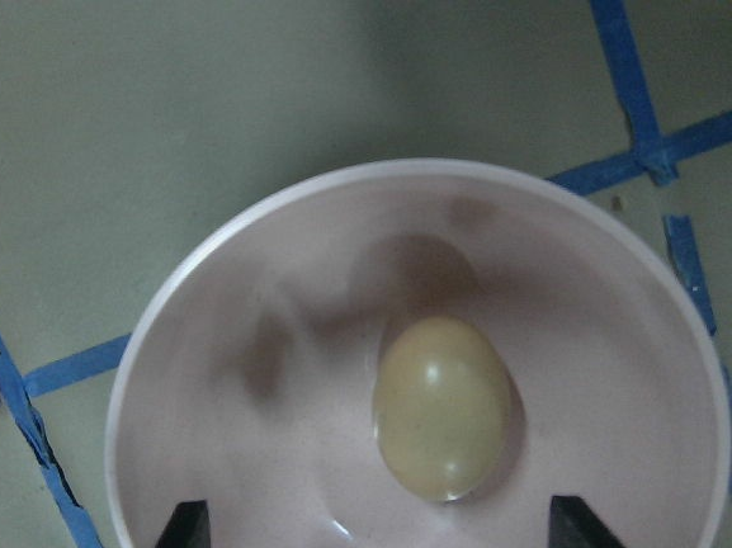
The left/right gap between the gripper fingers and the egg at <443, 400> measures 0.8 inches to the right.
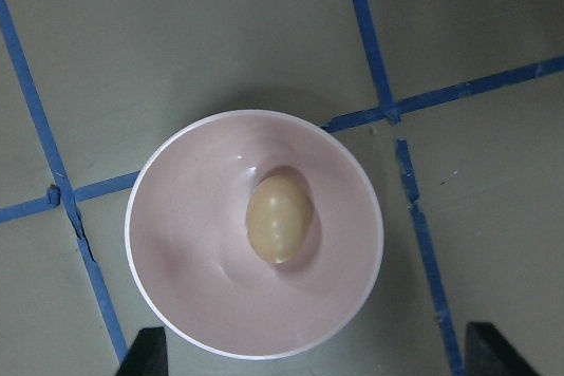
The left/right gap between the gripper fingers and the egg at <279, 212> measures 0.4 inches to the left.
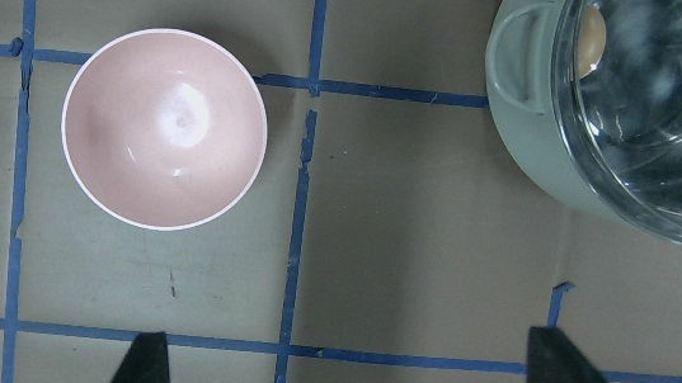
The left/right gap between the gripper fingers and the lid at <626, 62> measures 9.6 inches to the right.
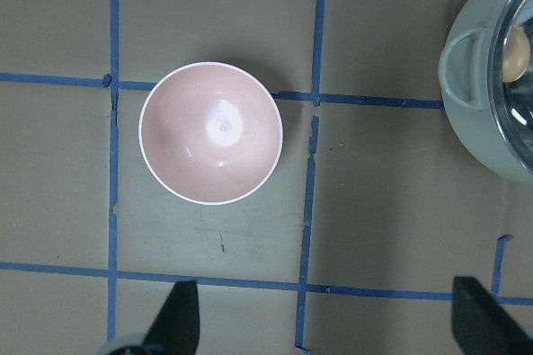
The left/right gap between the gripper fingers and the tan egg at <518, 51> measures 8.2 inches to the right.
